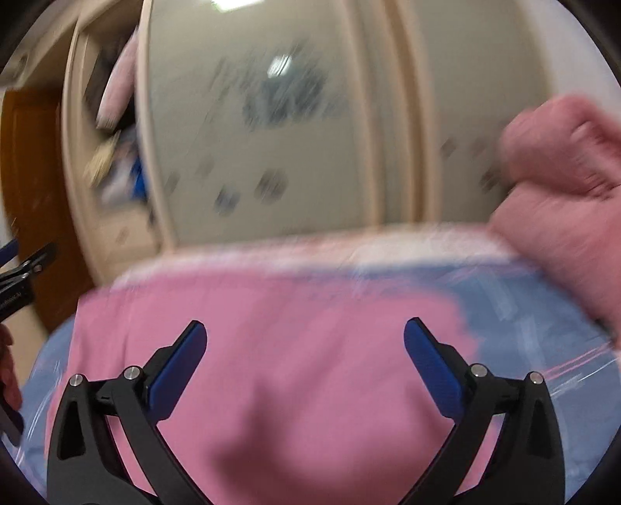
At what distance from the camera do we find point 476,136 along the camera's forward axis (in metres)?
0.667

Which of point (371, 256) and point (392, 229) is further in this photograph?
point (392, 229)

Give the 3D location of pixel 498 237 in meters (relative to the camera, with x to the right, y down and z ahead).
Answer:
(0.615, -0.051, 0.584)

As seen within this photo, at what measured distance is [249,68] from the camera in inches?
24.25

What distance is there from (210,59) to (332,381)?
976 mm

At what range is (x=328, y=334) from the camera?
26.5 centimetres

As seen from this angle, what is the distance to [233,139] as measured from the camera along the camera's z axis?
2.368 ft

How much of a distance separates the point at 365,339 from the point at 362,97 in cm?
74.6

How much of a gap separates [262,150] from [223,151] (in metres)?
0.140

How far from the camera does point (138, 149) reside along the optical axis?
0.770 metres

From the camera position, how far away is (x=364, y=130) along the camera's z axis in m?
0.704

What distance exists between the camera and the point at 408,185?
0.796m

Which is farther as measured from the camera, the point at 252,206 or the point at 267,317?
the point at 252,206

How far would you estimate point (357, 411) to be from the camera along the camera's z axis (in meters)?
0.179

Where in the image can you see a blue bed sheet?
[543, 330]

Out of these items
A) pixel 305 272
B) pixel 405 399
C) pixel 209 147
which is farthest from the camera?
pixel 209 147

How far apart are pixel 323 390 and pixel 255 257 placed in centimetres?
54.5

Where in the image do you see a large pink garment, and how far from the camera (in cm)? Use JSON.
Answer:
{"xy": [272, 350], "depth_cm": 24.0}

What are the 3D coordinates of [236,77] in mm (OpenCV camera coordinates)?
(-243, -601, 628)
